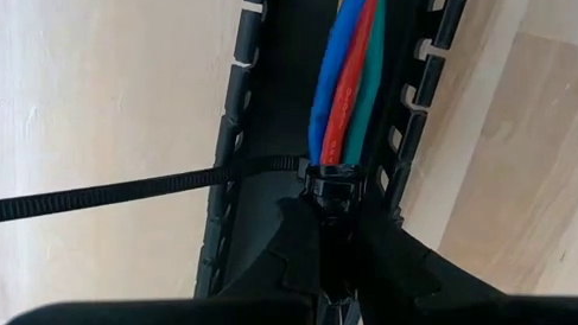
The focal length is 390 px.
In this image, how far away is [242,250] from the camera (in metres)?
0.16

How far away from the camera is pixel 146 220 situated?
163 millimetres

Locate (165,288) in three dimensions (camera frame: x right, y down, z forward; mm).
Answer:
(-55, 56, 173)

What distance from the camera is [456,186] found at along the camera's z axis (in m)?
0.14

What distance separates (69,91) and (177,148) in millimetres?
47

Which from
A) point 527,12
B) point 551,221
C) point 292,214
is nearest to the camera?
point 292,214

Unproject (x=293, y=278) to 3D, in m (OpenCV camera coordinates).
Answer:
(0.001, 0.019, 0.064)

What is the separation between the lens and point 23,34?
14.4 cm

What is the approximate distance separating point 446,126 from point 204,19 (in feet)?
0.31

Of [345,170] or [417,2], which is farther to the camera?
[417,2]

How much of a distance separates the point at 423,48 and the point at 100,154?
130 millimetres

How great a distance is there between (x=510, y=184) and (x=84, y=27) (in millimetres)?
168

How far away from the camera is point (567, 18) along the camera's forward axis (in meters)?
0.12

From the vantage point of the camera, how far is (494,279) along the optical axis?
0.506ft

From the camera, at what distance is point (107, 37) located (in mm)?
141

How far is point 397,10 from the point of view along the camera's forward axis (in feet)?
0.41

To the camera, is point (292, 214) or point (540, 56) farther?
point (540, 56)
